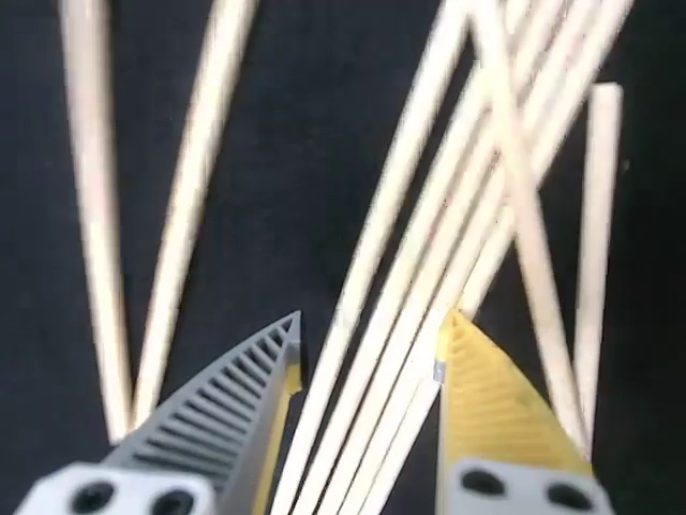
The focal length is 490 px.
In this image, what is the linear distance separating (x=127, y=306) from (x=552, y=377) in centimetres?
12.2

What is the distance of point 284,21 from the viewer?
119mm

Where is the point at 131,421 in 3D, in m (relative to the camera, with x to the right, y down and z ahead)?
(-0.063, 0.054, 0.155)

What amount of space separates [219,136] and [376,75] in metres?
0.043

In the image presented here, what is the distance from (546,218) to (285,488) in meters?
0.113

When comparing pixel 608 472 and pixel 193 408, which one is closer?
pixel 193 408

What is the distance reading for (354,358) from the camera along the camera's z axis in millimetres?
140

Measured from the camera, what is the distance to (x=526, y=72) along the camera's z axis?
0.377 ft

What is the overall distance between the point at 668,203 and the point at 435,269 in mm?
58

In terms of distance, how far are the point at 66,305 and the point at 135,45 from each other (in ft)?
0.252

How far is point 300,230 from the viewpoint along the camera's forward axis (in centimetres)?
13.1

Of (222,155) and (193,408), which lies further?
(222,155)

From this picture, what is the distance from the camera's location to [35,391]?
155 millimetres

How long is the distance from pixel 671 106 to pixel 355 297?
0.292ft

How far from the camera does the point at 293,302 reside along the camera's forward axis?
0.137 metres

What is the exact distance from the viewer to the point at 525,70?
115 millimetres

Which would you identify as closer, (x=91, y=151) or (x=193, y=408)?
(x=193, y=408)

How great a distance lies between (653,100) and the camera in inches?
4.48

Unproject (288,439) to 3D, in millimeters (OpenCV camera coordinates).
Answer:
(-13, 58, 150)

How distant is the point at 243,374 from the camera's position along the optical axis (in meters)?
0.105

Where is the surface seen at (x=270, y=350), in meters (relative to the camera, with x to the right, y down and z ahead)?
(-0.014, 0.023, 0.115)
